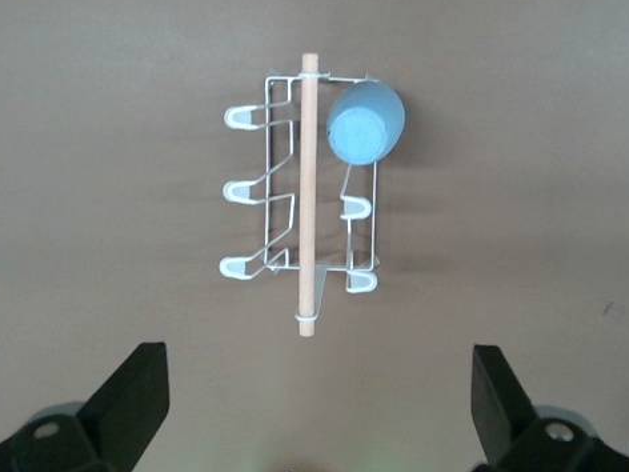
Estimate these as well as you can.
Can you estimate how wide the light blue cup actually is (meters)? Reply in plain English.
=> To grasp the light blue cup, the gripper must open about 0.070 m.
